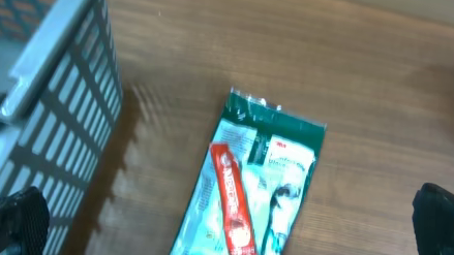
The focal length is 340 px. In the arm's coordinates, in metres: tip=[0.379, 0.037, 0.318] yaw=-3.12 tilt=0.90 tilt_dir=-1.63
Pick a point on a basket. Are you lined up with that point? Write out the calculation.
Basket: pixel (16, 91)
Where the gripper would land, going straight down: (209, 233)
Offset right in the image ≈ -0.097 m
Offset up in the image ≈ 0.052 m
Image right, in the arm's axes = (cos(yaw), sin(yaw)) = (cos(-3.12), sin(-3.12)) = (-1.000, -0.022)
Image up, in the arm's axes = (-sin(yaw), cos(yaw)) = (0.022, -1.000)
Move = offset right × image right + offset up × image up = -0.097 × (-1.000, -0.022) + 0.052 × (0.022, -1.000) = (0.098, -0.050) m
Target = tip + move = (0.379, 0.037) + (0.098, -0.050) = (0.477, -0.013) m
Distance to move = √(0.098² + (-0.050)²) = 0.110 m
Lined up (within 0.02 m)? 0.110 ≥ 0.02, so no
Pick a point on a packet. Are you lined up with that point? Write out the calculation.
Packet: pixel (273, 140)
Where the gripper would land, going straight down: (209, 233)
Offset right in the image ≈ 0.077 m
Offset up in the image ≈ 0.112 m
Image right, in the arm's axes = (cos(yaw), sin(yaw)) = (cos(-3.12), sin(-3.12)) = (-1.000, -0.022)
Image up, in the arm's axes = (-sin(yaw), cos(yaw)) = (0.022, -1.000)
Move = offset right × image right + offset up × image up = 0.077 × (-1.000, -0.022) + 0.112 × (0.022, -1.000) = (-0.075, -0.114) m
Target = tip + move = (0.379, 0.037) + (-0.075, -0.114) = (0.304, -0.077) m
Distance to move = √((-0.075)² + (-0.114)²) = 0.136 m
Lined up (within 0.02 m)? 0.136 ≥ 0.02, so no
